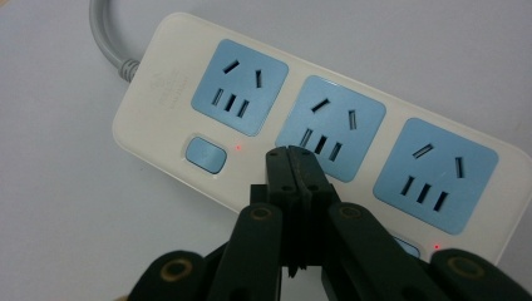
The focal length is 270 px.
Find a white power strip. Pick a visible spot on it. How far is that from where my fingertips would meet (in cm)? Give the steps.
Where the fingertips would meet: at (290, 166), depth ≈ 11.2 cm
White power strip: at (314, 126), depth ≈ 10.9 cm
Forward = object depth - fingertip depth = 10.9 - 11.2 = -0.3 cm
Right of the fingertips ≈ 0.9 cm
Down from the fingertips ≈ -1.6 cm
Total distance = sqrt(forward^2 + right^2 + down^2) = sqrt((-0.3)^2 + 0.9^2 + (-1.6)^2) = 1.9 cm
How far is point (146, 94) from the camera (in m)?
0.124
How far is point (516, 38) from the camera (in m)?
0.127
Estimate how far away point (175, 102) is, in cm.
12.1
